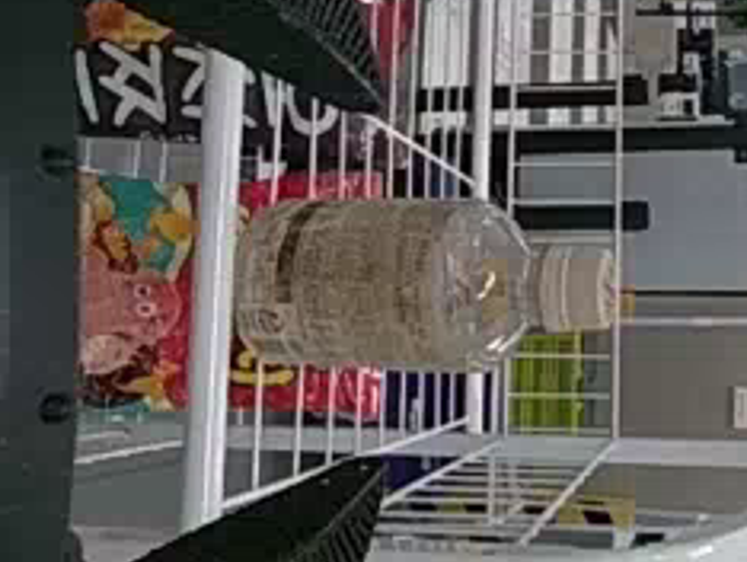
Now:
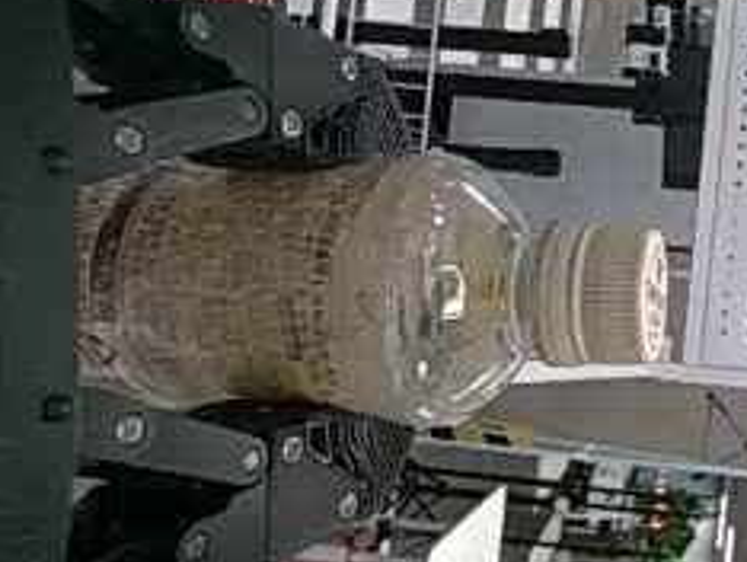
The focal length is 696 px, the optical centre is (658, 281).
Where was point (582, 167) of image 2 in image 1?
[659, 217]
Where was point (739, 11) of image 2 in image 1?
out of view
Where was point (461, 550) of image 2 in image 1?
out of view
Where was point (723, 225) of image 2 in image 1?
out of view
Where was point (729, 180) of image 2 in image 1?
out of view
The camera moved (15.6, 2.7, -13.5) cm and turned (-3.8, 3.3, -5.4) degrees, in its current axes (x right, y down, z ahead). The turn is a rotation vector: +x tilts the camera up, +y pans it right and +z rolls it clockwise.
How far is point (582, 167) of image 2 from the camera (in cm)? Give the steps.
Match in image 1: (659, 217)
Lens distortion: small
With the camera's turn undone = (659, 217) rotated by (3.8, -3.3, 5.4) degrees = (627, 169)
Disparity in x = 627 - 582 = 45 px
Pixels from centre = 627 - 658 = -31 px
Depth = (focal length * move right - pixels from centre * move ahead) / disparity = (696 * 15.6 - (-31) * (-13.5)) / 45 = (10857.6 - 418.5) / 45 = 10439.1 / 45 = 232.0 cm
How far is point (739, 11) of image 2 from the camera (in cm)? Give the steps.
Match in image 1: out of view, so can't triangulate
Depth: about 59.6 cm
